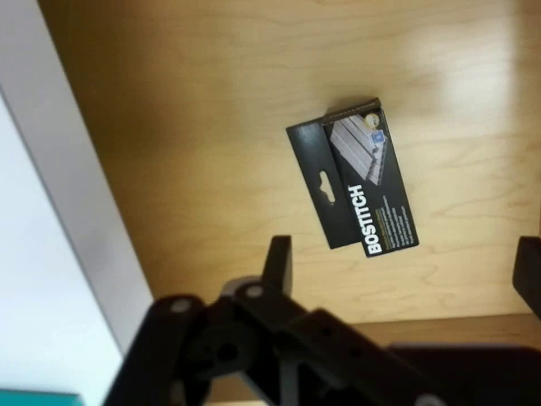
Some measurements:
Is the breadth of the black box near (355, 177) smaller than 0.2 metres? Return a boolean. true
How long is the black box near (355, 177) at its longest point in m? 0.117 metres
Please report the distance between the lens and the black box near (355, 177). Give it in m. 0.305 metres
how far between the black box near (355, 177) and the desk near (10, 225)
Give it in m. 0.204 metres
